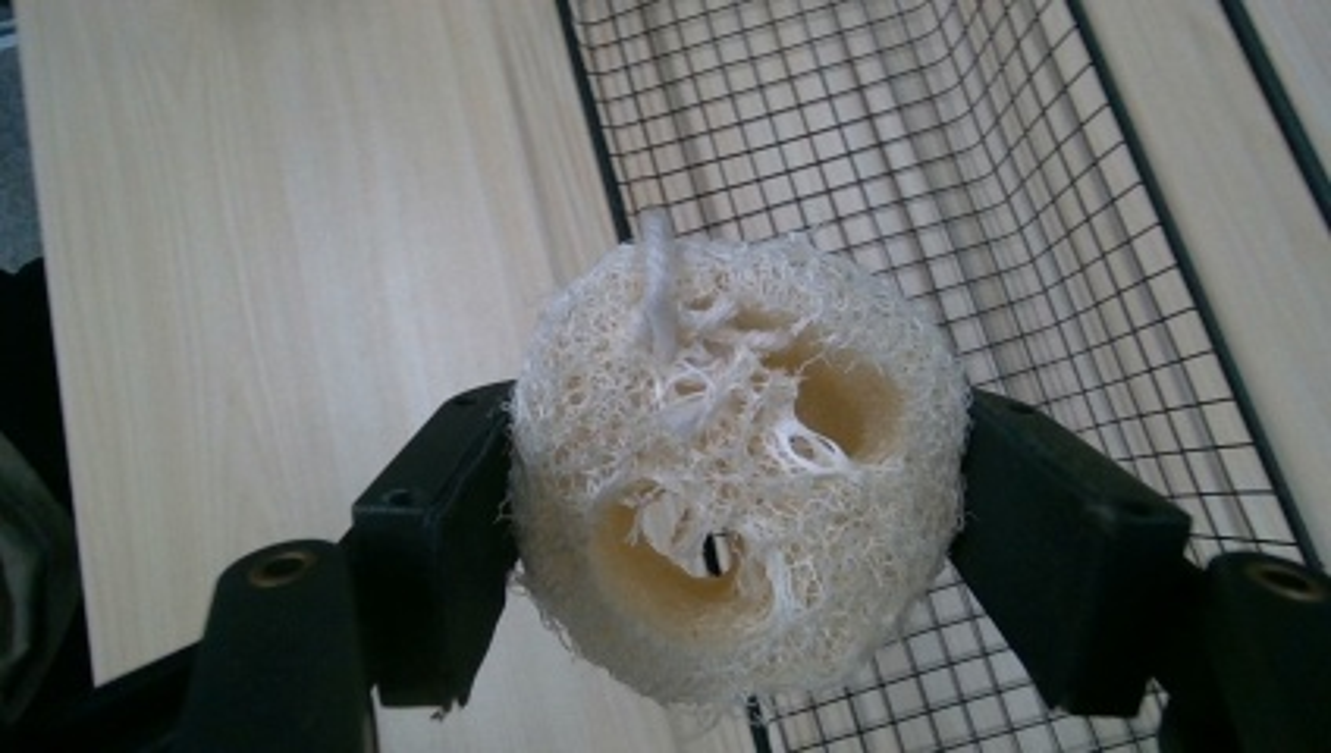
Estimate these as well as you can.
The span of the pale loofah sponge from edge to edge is five centimetres.
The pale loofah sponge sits seven centimetres from the camera.
